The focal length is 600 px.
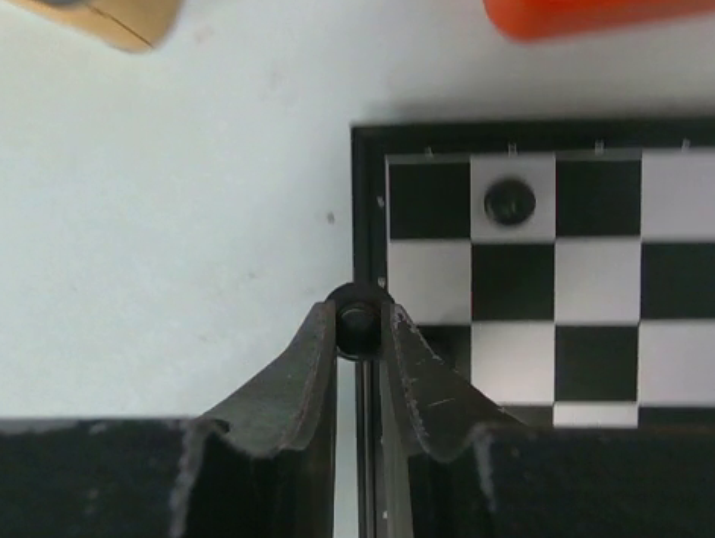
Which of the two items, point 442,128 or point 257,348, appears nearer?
point 442,128

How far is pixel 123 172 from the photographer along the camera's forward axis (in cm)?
28.7

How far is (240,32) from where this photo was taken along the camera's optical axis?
10.75 inches

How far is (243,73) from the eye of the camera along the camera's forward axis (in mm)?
275

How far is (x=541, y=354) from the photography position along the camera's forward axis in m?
0.255

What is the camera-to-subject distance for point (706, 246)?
0.797ft

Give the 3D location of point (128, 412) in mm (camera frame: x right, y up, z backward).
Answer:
(-115, -72, -302)

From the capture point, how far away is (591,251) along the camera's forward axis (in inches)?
9.76

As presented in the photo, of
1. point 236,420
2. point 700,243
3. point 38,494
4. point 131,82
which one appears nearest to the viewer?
point 38,494

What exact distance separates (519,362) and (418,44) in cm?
14.8

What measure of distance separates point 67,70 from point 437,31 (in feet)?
0.586

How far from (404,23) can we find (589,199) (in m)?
0.114

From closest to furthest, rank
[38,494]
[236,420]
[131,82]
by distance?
[38,494] → [236,420] → [131,82]

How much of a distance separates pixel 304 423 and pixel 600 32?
0.802ft

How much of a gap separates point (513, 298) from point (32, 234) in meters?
0.235

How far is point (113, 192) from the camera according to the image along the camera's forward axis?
0.289 metres

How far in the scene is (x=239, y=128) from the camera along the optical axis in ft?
0.914

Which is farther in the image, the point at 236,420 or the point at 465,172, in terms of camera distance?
the point at 465,172

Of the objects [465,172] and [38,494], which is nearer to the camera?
[38,494]

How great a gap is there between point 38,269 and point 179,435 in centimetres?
30.3

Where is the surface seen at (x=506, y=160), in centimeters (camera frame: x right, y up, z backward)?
(6.3, 4.6, -24.7)

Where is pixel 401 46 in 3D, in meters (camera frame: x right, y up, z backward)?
(0.020, 0.101, -0.266)

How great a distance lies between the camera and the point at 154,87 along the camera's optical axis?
280 mm
